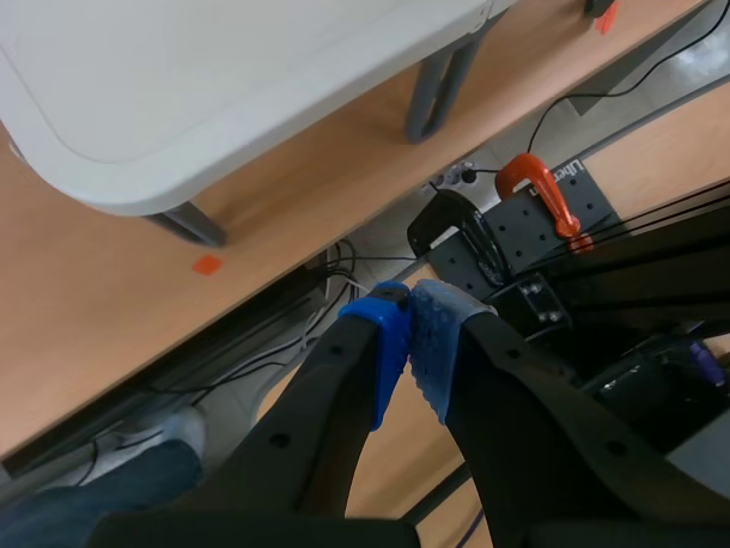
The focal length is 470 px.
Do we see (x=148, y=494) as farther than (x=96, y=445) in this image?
No

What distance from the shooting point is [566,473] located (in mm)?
68

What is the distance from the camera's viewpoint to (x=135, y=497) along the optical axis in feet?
2.92

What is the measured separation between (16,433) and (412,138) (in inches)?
19.47

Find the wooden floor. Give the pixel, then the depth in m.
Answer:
(101,279), 0.477 m

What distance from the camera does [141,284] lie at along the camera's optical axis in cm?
47.8

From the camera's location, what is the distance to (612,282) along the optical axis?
0.32 m

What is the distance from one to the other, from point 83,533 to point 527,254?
0.85 m

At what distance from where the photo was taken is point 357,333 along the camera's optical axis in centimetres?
9.9

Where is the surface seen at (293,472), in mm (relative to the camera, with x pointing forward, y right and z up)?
(63, -10, -27)

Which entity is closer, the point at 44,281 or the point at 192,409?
the point at 44,281

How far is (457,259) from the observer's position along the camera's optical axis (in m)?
0.47

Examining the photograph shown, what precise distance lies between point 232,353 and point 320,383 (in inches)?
28.08

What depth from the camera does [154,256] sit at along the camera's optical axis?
1.576 ft

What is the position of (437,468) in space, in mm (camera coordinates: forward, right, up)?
(455, 71, -191)

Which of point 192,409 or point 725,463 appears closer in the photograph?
point 725,463

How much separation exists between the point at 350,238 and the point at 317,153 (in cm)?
66.5

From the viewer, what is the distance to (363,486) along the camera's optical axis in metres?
0.45
